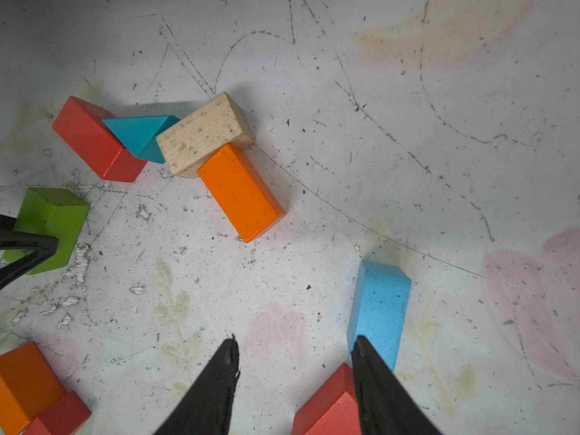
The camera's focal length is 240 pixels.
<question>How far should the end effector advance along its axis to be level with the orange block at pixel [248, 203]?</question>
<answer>8.7 centimetres</answer>
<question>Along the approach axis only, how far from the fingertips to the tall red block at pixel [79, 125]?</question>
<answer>12.8 centimetres</answer>
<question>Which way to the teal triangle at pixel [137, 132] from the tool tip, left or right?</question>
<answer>Left</answer>
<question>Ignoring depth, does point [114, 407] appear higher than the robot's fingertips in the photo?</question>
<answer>No</answer>
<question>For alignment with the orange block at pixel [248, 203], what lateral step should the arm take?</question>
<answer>Left by 3.1 centimetres</answer>
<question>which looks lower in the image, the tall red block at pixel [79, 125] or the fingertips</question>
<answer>The fingertips</answer>
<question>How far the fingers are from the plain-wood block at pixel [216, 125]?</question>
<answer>13.9 centimetres</answer>
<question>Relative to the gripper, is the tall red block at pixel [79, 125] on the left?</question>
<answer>Yes</answer>
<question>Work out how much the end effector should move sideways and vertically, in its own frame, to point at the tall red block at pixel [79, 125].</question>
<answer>Left by 16.2 centimetres; up by 6.1 centimetres</answer>
